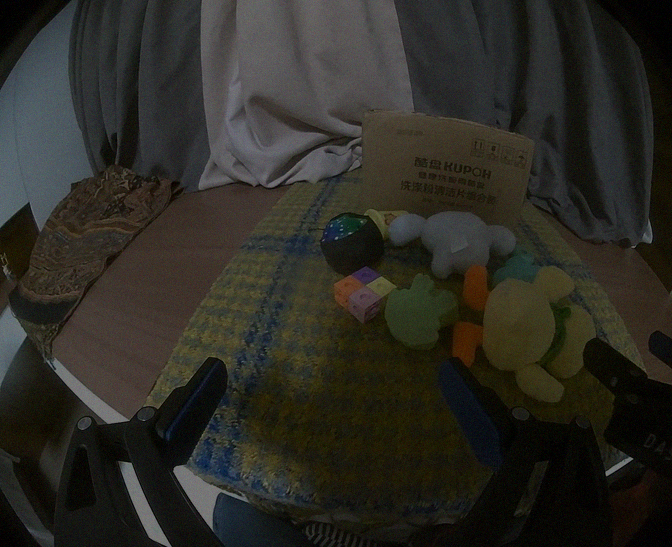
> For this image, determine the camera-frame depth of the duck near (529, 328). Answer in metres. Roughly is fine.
0.14 meters.
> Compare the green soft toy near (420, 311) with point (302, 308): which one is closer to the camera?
The green soft toy near (420, 311).
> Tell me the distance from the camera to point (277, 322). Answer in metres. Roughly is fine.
0.22 meters.
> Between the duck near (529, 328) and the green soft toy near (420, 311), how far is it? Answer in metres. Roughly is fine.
0.08 meters.
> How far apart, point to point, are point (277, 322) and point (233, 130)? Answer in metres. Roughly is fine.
0.41 meters.
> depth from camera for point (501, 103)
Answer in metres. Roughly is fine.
0.37 meters.
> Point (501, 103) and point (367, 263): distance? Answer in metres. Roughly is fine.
0.51 meters.
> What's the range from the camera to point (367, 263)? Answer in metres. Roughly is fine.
0.24 meters.
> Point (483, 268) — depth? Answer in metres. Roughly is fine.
0.19 meters.
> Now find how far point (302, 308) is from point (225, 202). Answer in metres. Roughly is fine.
0.36 meters.
